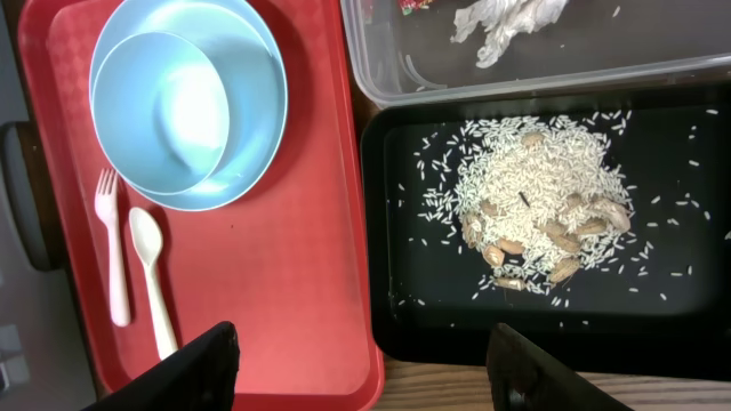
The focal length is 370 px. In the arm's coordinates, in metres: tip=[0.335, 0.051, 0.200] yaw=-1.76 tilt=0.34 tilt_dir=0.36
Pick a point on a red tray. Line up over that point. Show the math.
Red tray: at (286, 284)
Where the gripper would land: (410, 213)
Offset right in the image ≈ -0.107 m
Offset up in the image ≈ -0.069 m
Image right, in the arm's axes = (cos(yaw), sin(yaw)) = (cos(-1.76), sin(-1.76)) = (-0.188, -0.982)
Image up, in the arm's axes = (-sin(yaw), cos(yaw)) = (0.982, -0.188)
Move = offset right * image right + offset up * image up = -0.107 * (-0.188, -0.982) + (-0.069) * (0.982, -0.188) = (-0.048, 0.118) m
Target = tip + move = (0.335, 0.051) + (-0.048, 0.118) = (0.287, 0.169) m
Length of the move = sqrt((-0.048)^2 + 0.118^2) = 0.127 m
Lined up before moving (within 0.02 m)? 0.127 >= 0.02, so no
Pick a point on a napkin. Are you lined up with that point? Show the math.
Napkin: at (501, 23)
Where the gripper would land: (410, 213)
Offset right in the image ≈ 0.058 m
Offset up in the image ≈ 0.132 m
Image right, in the arm's axes = (cos(yaw), sin(yaw)) = (cos(-1.76), sin(-1.76)) = (-0.188, -0.982)
Image up, in the arm's axes = (-sin(yaw), cos(yaw)) = (0.982, -0.188)
Move = offset right * image right + offset up * image up = 0.058 * (-0.188, -0.982) + 0.132 * (0.982, -0.188) = (0.119, -0.082) m
Target = tip + move = (0.335, 0.051) + (0.119, -0.082) = (0.454, -0.031) m
Length of the move = sqrt(0.119^2 + (-0.082)^2) = 0.145 m
Lined up (within 0.02 m)? 0.145 >= 0.02, so no
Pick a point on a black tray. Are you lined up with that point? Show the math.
Black tray: at (674, 308)
Where the gripper would land: (410, 213)
Offset right in the image ≈ 0.193 m
Offset up in the image ≈ -0.062 m
Image right, in the arm's axes = (cos(yaw), sin(yaw)) = (cos(-1.76), sin(-1.76)) = (-0.188, -0.982)
Image up, in the arm's axes = (-sin(yaw), cos(yaw)) = (0.982, -0.188)
Move = offset right * image right + offset up * image up = 0.193 * (-0.188, -0.982) + (-0.062) * (0.982, -0.188) = (-0.097, -0.178) m
Target = tip + move = (0.335, 0.051) + (-0.097, -0.178) = (0.238, -0.127) m
Length of the move = sqrt((-0.097)^2 + (-0.178)^2) = 0.203 m
Lined up (within 0.02 m)? 0.203 >= 0.02, so no
